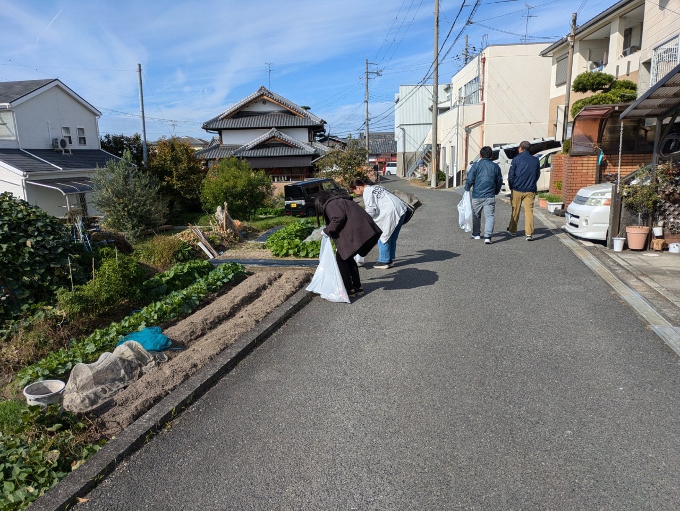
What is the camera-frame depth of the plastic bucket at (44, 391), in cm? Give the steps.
Edges: (23, 393), (64, 389)
Physical size across the line of sight ~ 36.2 cm
Size in pixels = sqrt((64 - 23)**2 + (393 - 389)**2) = 41 px
Focal length ~ 490 px
Depth = focal length * physical size / size in pixels = 490 * 36.2 / 41 = 432.6 cm
